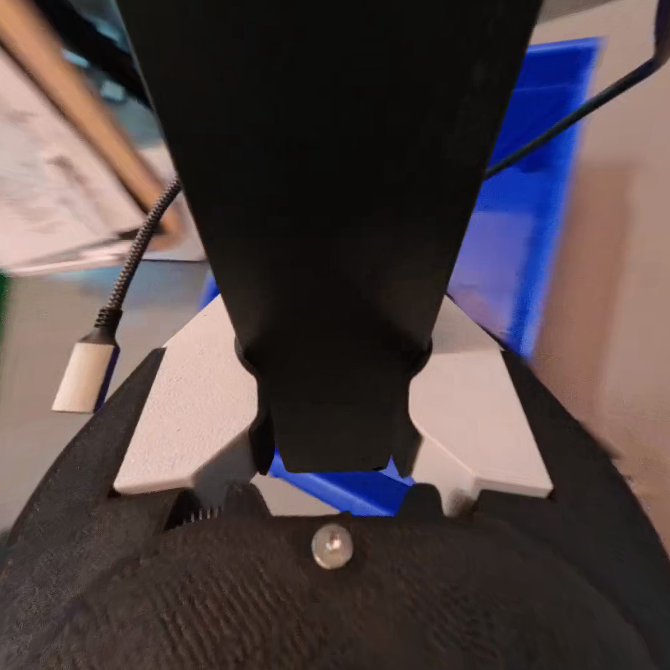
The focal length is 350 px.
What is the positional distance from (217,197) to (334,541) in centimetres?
5.5

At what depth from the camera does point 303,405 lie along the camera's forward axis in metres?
0.100

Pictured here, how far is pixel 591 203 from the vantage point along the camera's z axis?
0.247 metres

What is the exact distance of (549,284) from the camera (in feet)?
0.829

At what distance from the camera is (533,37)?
0.277 m

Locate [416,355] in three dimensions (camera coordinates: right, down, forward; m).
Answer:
(0.020, 0.005, 0.088)

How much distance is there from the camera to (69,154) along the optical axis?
0.245m

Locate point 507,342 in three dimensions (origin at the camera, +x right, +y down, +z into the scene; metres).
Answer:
(0.124, 0.004, 0.255)

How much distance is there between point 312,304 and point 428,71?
0.145ft

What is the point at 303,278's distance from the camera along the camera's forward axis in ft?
0.219

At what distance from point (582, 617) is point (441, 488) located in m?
0.026

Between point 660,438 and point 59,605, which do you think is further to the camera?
point 660,438

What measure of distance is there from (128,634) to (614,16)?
42.9cm

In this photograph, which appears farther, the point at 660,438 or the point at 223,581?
the point at 660,438

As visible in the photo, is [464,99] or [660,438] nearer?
[464,99]

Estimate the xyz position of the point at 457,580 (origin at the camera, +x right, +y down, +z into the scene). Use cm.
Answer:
(1.6, 3.2, 5.0)

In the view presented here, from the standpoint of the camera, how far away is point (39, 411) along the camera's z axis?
50.5 cm

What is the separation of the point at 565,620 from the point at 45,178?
0.382m

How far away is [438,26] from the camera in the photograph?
0.120 feet

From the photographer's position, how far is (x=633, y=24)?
24.7 centimetres

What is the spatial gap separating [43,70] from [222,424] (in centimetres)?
26.8
